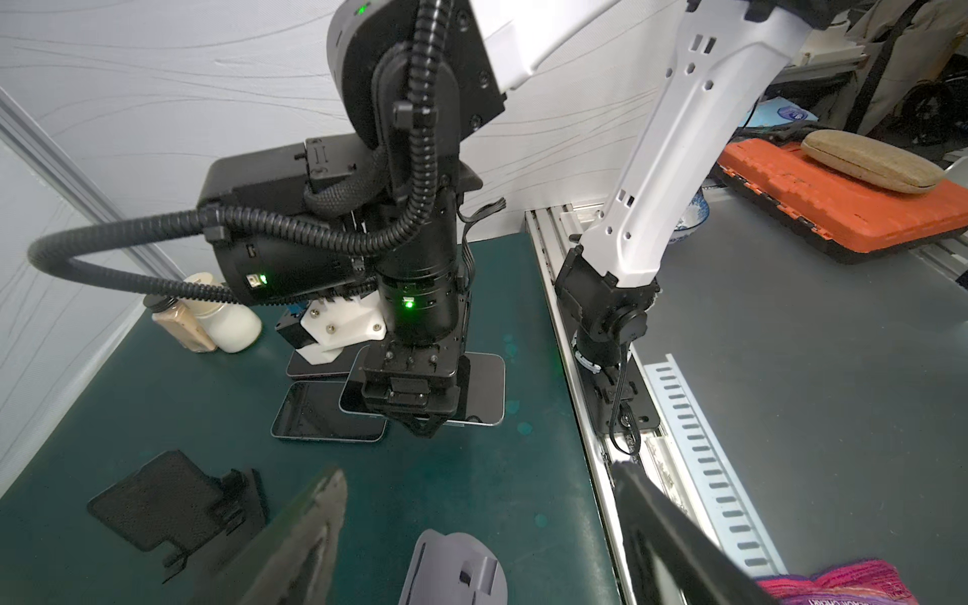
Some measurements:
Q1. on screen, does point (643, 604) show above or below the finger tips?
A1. Below

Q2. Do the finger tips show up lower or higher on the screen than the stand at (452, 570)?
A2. Higher

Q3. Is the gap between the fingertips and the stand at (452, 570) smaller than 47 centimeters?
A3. Yes

